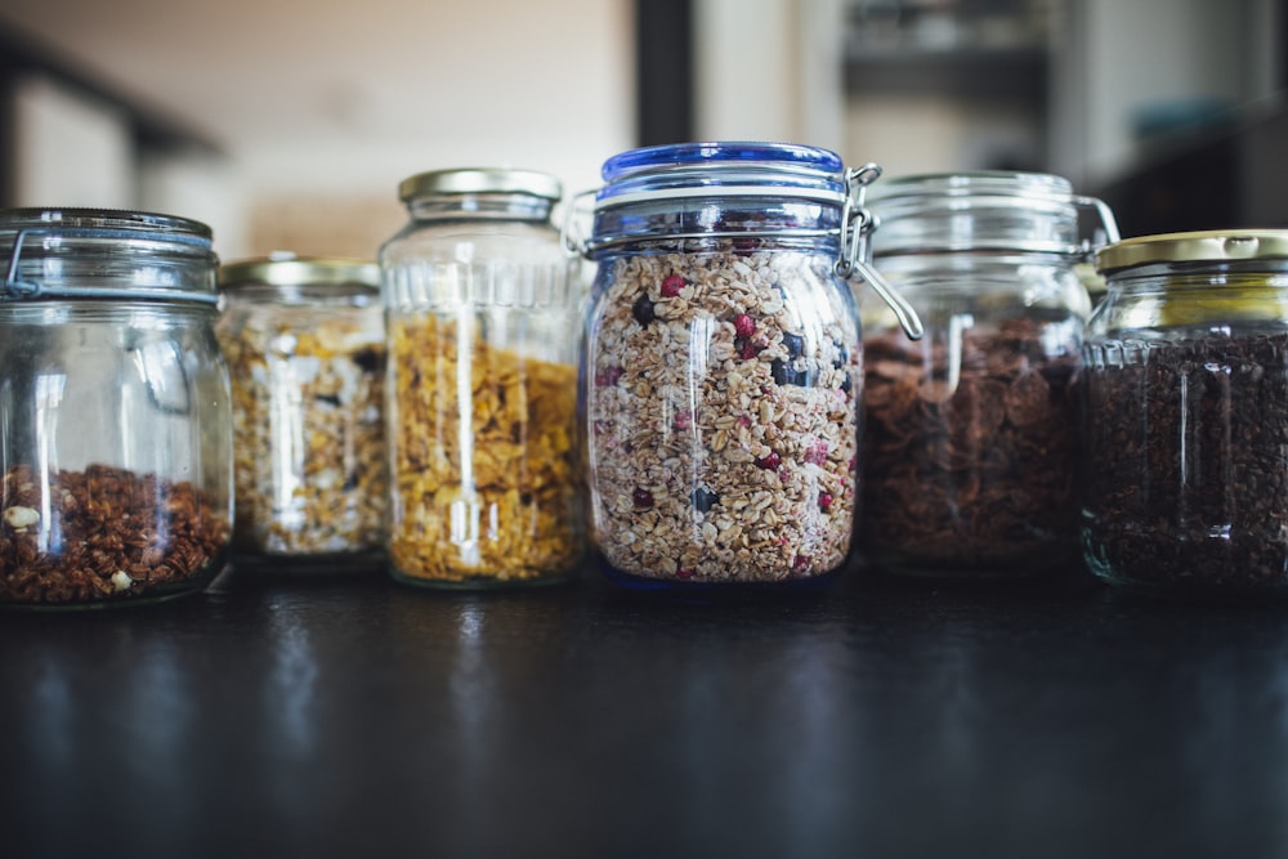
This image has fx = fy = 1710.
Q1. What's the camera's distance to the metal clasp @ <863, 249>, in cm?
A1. Approximately 68.4 centimeters.

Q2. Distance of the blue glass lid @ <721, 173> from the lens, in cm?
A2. Approximately 63.9 centimeters.

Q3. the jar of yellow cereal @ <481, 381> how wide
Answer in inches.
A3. Approximately 2.9 inches.

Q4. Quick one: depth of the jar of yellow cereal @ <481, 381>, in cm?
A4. Approximately 67.8 centimeters.

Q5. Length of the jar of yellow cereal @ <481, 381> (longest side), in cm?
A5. Approximately 16.8 centimeters.

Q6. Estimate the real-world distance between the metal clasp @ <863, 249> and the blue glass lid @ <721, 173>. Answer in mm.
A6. Approximately 78 millimeters.

